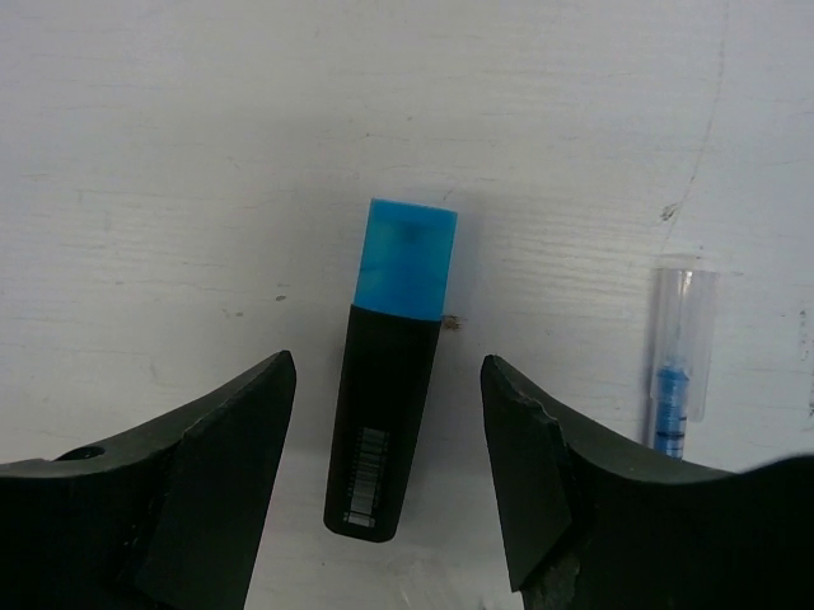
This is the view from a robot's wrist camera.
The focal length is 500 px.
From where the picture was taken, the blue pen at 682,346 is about 15.1 centimetres away.
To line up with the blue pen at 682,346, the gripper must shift right.
